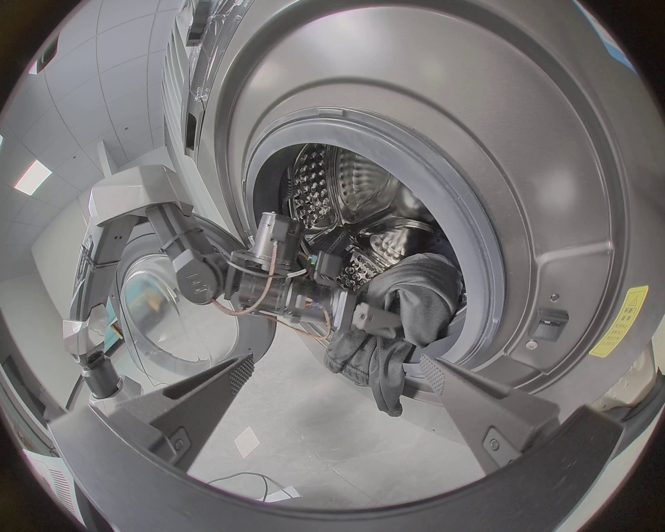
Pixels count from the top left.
> Quick check: how far is pixel (406,215) from pixel (405,233)? Report lengths in meters. Leave out the unit.
0.088
> How far does the camera sit from pixel (249,111)? Report lengths in meters. Leave out the unit.
0.127
> Tell me which of pixel (443,168) and pixel (405,233) is more distant from the lens.
pixel (405,233)
